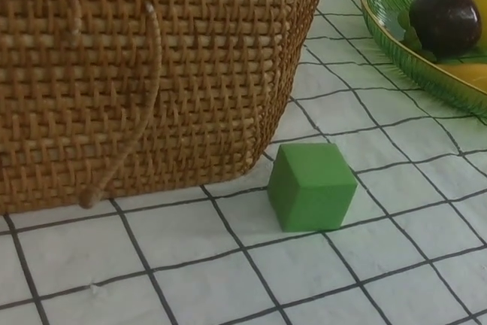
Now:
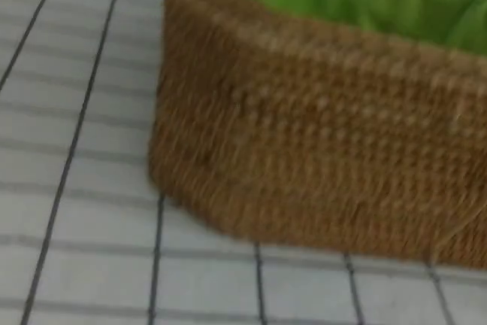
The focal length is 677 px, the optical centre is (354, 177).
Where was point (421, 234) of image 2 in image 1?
[90, 169]
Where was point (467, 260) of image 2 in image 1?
[155, 181]
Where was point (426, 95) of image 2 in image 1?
[35, 6]
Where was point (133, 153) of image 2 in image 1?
out of view
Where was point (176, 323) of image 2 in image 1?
out of view
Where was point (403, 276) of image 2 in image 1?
[83, 217]
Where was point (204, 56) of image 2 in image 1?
out of view
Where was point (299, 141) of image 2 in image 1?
out of view
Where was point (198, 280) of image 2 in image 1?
out of view
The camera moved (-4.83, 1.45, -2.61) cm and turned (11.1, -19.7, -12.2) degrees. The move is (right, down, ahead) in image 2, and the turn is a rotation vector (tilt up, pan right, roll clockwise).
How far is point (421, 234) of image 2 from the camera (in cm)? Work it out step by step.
Same point in image 1: (90, 169)
Lens distortion: small
Without the rotation = (90, 169) rotated by (-11.1, 19.7, 12.2) degrees = (326, 269)
Disparity in x = 326 − 421 = -95 px
Pixels from centre = 326 − 354 = -28 px
Depth = (focal length × move right − pixels from centre × move ahead) ÷ disparity = (677 × (-4.83) − (-28) × (-2.61)) ÷ (-95) = (-3269.91 − 73.08) ÷ (-95) = -3342.99 ÷ (-95) = 35.2 cm
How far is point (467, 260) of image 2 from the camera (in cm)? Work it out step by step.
Same point in image 1: (155, 181)
Lens distortion: small
Without the rotation = (155, 181) rotated by (-11.1, 19.7, 12.2) degrees = (381, 294)
Disparity in x = 381 − 467 = -86 px
Pixels from centre = 381 − 354 = 27 px
Depth = (focal length × move right − pixels from centre × move ahead) ÷ disparity = (677 × (-4.83) − 27 × (-2.61)) ÷ (-86) = (-3269.91 − (-70.47)) ÷ (-86) = -3199.44 ÷ (-86) = 37.2 cm
